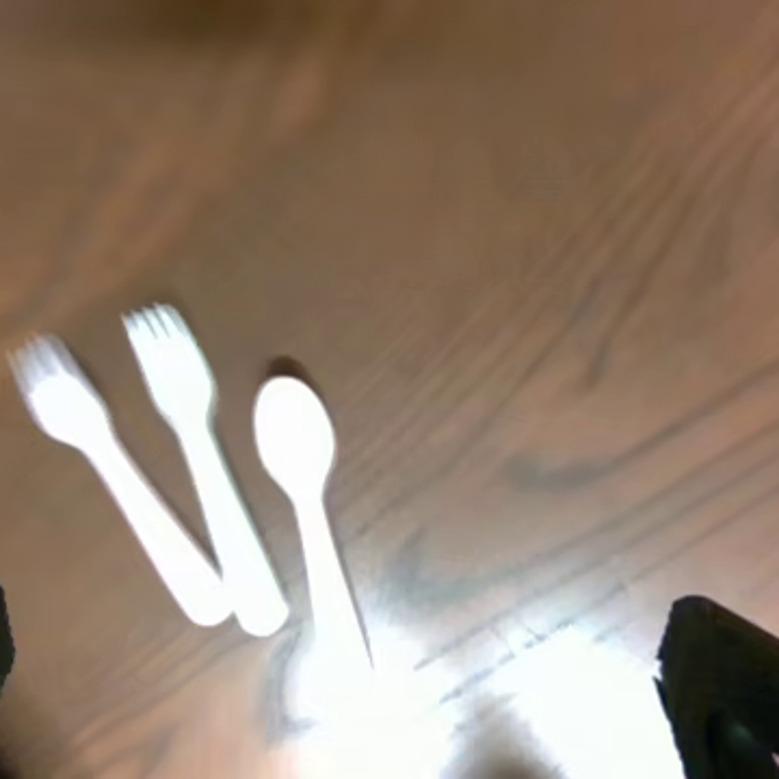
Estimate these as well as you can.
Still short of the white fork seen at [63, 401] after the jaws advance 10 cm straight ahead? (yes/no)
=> Yes.
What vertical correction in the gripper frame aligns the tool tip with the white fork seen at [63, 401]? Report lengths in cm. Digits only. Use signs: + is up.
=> -7.3
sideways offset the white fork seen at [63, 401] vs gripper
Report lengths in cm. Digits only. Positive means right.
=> -12.7
